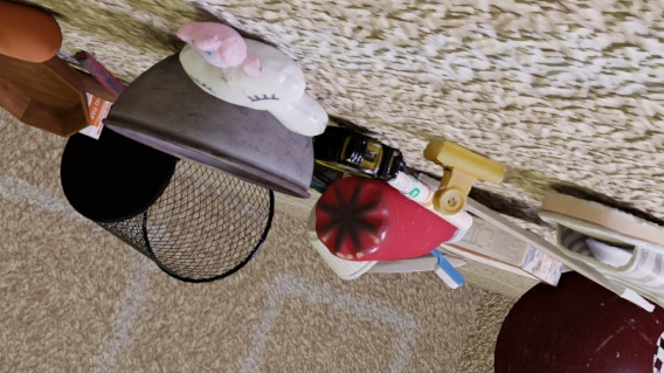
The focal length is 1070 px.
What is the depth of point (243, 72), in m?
0.593
